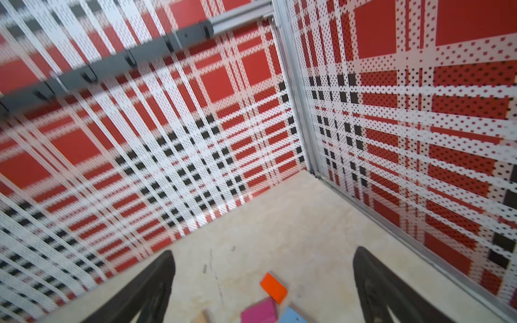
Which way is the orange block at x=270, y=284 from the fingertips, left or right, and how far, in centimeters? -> right 1.7 centimeters
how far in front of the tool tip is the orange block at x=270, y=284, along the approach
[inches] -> about 5.6 inches
